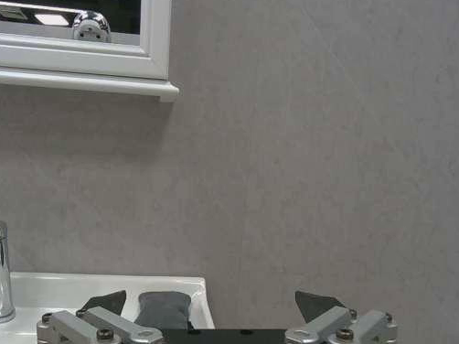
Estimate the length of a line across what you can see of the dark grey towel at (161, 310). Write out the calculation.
Physical size ≈ 9.0 cm
Endpoints: (140, 310), (188, 310)
Size in pixels = 188 - 140 = 48 px
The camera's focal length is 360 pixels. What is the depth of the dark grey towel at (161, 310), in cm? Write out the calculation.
Distance = focal length * physical size / size in pixels = 360 * 9.0 / 48 = 67.5 cm
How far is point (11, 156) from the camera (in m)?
0.678
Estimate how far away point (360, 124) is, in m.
0.740
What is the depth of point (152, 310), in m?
0.647
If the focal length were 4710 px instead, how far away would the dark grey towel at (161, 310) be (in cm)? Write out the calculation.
Distance = focal length * physical size / size in pixels = 4710 * 9.0 / 48 = 883.1 cm
